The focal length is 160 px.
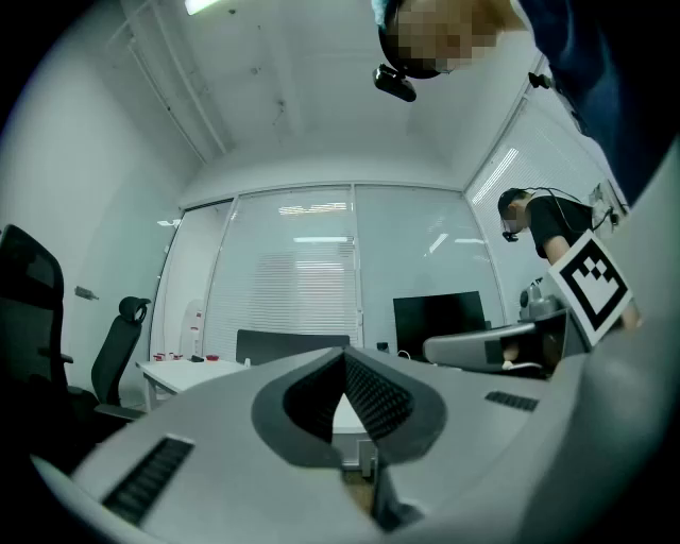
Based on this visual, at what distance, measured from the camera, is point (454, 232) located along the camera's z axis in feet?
4.17

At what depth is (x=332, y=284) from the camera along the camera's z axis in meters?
1.13

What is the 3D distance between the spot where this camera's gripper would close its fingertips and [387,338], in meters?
1.00

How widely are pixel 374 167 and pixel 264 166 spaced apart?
4.200ft

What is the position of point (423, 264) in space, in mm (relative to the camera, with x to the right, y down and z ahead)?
(644, -56, 1166)

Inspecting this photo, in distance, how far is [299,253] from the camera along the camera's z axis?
1220 millimetres

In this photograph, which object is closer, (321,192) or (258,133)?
(321,192)

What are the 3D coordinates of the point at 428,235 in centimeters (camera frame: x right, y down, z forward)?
(75.4, -30.9, 125.6)

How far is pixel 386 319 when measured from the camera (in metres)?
1.03

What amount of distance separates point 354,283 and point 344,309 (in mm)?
200

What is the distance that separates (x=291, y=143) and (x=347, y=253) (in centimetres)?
178.0

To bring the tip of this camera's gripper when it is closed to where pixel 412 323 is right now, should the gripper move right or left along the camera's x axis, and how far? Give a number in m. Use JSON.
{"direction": "right", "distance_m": 0.417}

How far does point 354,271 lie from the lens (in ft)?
3.81

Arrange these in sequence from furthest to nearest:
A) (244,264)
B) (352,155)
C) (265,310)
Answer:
(352,155), (244,264), (265,310)

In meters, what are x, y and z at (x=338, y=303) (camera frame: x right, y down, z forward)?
(-0.017, 0.220, 1.078)

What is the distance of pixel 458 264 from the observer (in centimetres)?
116.1

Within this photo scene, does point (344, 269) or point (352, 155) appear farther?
point (352, 155)

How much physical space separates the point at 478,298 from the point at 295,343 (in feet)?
4.09

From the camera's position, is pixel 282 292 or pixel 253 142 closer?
pixel 282 292

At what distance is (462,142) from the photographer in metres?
1.29

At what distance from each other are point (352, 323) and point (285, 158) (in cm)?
193.6

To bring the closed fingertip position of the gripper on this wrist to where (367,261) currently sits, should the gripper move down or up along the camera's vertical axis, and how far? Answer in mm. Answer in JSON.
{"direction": "up", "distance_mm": 123}

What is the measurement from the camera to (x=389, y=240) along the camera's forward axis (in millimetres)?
1242

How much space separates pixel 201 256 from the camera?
1.34 metres

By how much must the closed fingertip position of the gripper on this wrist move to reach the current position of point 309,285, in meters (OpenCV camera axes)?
(-0.231, 0.048, 1.017)

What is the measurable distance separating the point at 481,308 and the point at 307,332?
117.4 centimetres

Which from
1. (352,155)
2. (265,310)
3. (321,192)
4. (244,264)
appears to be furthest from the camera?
(352,155)
